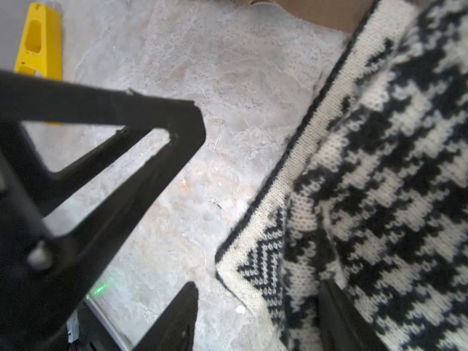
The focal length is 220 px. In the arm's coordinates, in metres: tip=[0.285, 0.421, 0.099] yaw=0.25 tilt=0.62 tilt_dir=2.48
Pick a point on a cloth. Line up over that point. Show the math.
Cloth: pixel (422, 198)
Spot straight below the gripper: (305, 230)
Error right in the image ~ 0.065 m
Error up in the image ~ 0.034 m
Image right, in the arm's axes = (cos(yaw), sin(yaw)) = (cos(0.25), sin(0.25)) = (0.969, 0.247)
Image up, in the arm's axes = (-sin(yaw), cos(yaw)) = (-0.247, 0.969)
Move = error right * image right + error up * image up = 0.065 * (0.969, 0.247) + 0.034 * (-0.247, 0.969) = (0.055, 0.049) m
New position = tip + move = (0.285, 0.421) + (0.055, 0.049) = (0.340, 0.470) m
Distance to move = sqrt(0.055**2 + 0.049**2) = 0.074 m
Lined up already (within 0.02 m)? 0.074 >= 0.02, so no
